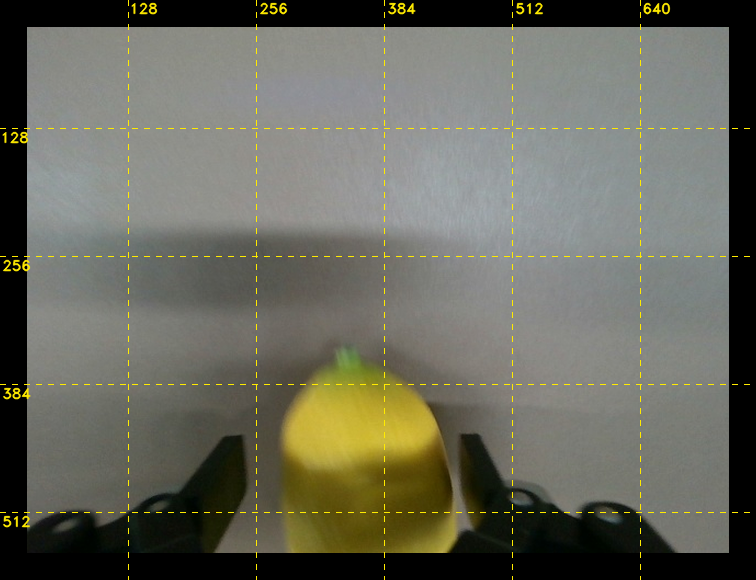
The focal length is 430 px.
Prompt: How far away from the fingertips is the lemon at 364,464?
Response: 4.0 cm

